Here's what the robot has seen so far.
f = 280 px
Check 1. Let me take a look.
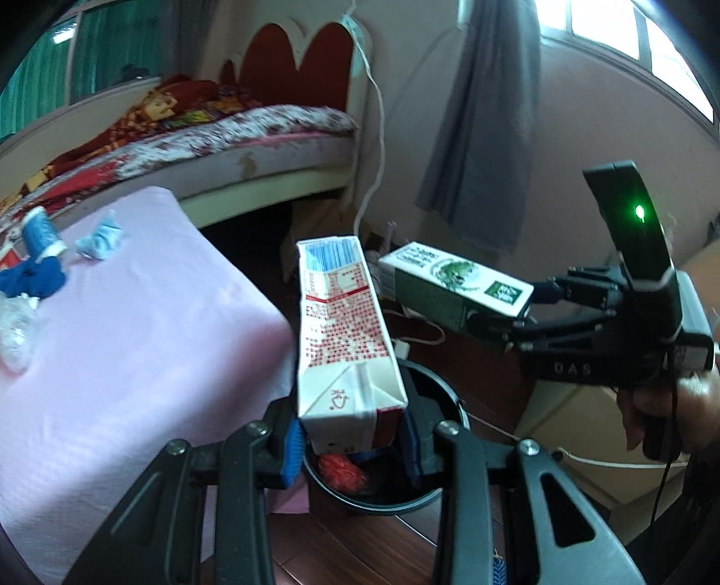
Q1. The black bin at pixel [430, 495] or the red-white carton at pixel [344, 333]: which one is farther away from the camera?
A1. The black bin.

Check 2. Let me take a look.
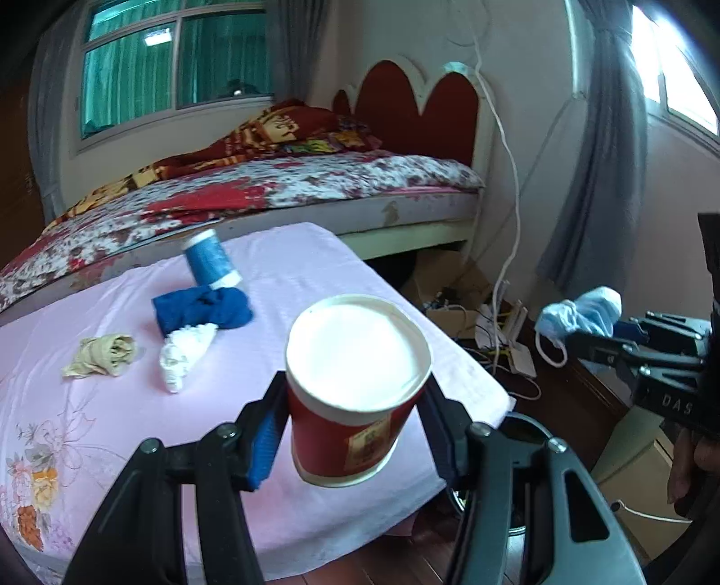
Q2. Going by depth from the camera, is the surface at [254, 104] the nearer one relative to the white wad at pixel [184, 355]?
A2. No.

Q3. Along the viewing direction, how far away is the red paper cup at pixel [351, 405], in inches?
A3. About 3.1 in.

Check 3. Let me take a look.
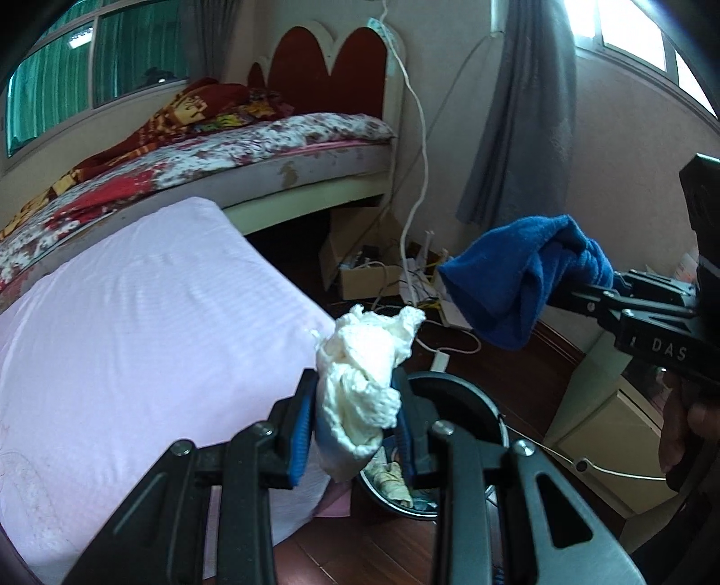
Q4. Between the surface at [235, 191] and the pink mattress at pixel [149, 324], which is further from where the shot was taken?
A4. The surface at [235, 191].

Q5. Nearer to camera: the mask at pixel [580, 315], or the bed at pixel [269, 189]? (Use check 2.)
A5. The mask.

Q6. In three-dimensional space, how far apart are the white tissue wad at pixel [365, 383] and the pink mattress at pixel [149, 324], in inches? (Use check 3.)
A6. About 9.7 in.

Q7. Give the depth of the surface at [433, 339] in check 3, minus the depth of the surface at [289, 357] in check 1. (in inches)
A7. 23.8 in.

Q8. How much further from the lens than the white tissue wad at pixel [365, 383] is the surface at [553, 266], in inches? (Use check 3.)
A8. About 1.0 in.

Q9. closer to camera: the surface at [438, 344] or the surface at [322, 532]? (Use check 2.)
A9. The surface at [322, 532].

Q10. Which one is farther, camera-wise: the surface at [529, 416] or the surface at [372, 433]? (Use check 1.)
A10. The surface at [529, 416].

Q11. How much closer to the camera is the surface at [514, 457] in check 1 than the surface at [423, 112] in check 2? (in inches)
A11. 37.0 in.

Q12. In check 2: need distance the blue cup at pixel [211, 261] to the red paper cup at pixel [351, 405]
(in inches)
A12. About 12.7 in.

